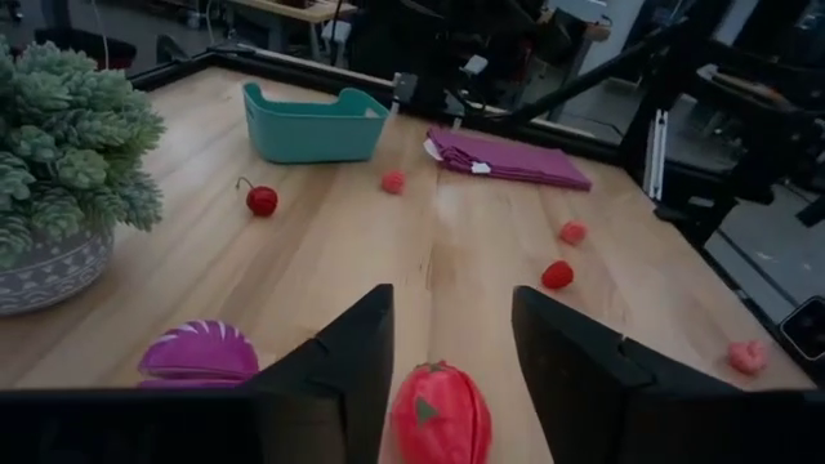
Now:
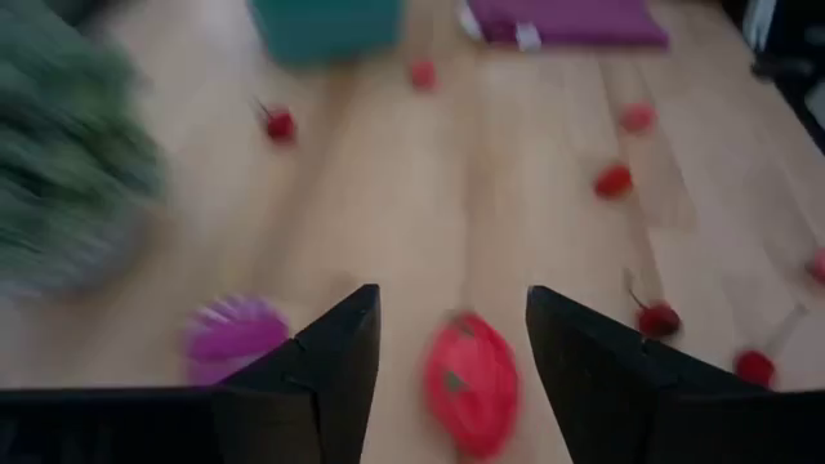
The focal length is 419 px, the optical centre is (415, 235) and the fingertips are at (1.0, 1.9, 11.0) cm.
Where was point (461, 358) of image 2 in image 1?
[436, 388]
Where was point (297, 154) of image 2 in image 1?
[274, 225]
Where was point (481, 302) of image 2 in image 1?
[447, 359]
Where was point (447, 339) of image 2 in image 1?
[422, 377]
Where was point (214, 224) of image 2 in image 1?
[185, 275]
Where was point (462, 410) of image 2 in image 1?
[434, 440]
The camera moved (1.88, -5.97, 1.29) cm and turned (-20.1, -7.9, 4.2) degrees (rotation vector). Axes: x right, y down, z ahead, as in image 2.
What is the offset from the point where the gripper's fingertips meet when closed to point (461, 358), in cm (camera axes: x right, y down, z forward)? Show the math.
Match in image 1: (436, 388)
Lens distortion: small
Corrected for the turn = (436, 388) rotated by (20.1, 7.9, -4.2) degrees = (498, 232)
Shift in y = 232 − 358 = -126 px
Pixels from centre = 232 − 235 = -3 px
Depth = (focal length × move down − pixels from centre × move ahead) / shift = (419 × (-5.97) − (-3) × 1.29) / (-126) = (-2501.43 − (-3.87)) / (-126) = -2497.56 / (-126) = 19.8 cm
Right of the camera = (x − centre x) × depth / focal length = (461 − 415) × 19.8 / 419 = 2.2 cm
Down from the camera = (y − centre y) × depth / focal length = (358 − 235) × 19.8 / 419 = 5.8 cm
From the fingertips = (right, down, depth) − fingertips = (2.2, 5.8, 19.8) − (1.0, 1.9, 11.0) = (1.2, 3.9, 8.8) cm
Between the fingers? no
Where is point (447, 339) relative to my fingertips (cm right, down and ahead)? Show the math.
Match in image 1: (422, 377)
Lens distortion: small
Corrected for the turn = (422, 377) rotated by (20.1, 7.9, -4.2) degrees = (484, 223)
Shift in y = 223 − 339 = -116 px
Pixels from centre = 223 − 235 = -12 px
Depth = (focal length × move down − pixels from centre × move ahead) / shift = (419 × (-5.97) − (-12) × 1.29) / (-116) = (-2501.43 − (-15.48)) / (-116) = -2485.95 / (-116) = 21.4 cm
Right of the camera = (x − centre x) × depth / focal length = (447 − 415) × 21.4 / 419 = 1.6 cm
Down from the camera = (y − centre y) × depth / focal length = (339 − 235) × 21.4 / 419 = 5.3 cm
From the fingertips = (right, down, depth) − fingertips = (1.6, 5.3, 21.4) − (1.0, 1.9, 11.0) = (0.6, 3.4, 10.4) cm
Between the fingers? no
